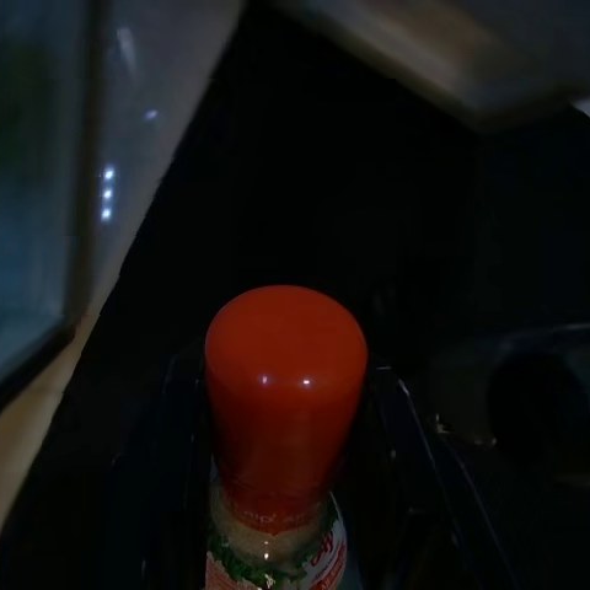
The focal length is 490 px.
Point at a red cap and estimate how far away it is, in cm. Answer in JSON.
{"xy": [285, 349], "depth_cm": 7.0}
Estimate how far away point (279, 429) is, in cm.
6.9
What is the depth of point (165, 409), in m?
0.077
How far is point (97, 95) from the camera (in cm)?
55.5
